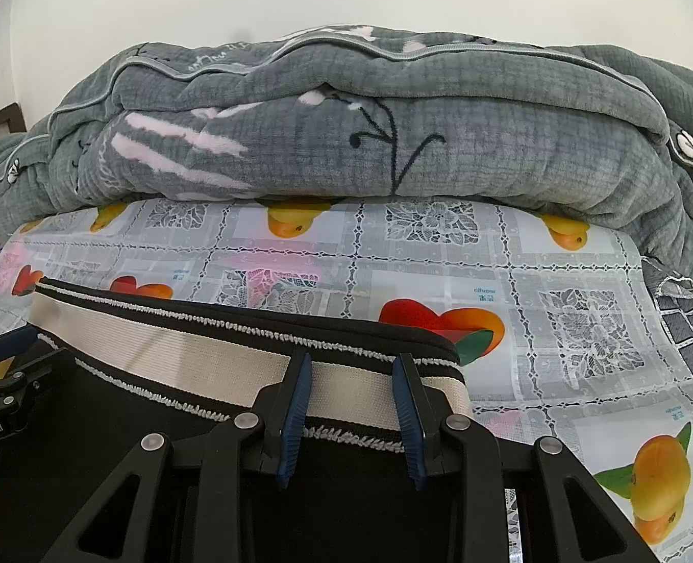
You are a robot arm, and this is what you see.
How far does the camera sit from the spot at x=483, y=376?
The photo places the spot at x=483, y=376 at a depth of 16.1 centimeters.
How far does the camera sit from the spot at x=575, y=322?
The photo places the spot at x=575, y=322 at a depth of 18.2 centimeters.
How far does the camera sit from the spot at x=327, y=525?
The photo places the spot at x=327, y=525 at a depth of 8.2 centimeters.
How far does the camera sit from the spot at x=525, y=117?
The photo places the spot at x=525, y=117 at a depth of 18.2 centimeters.
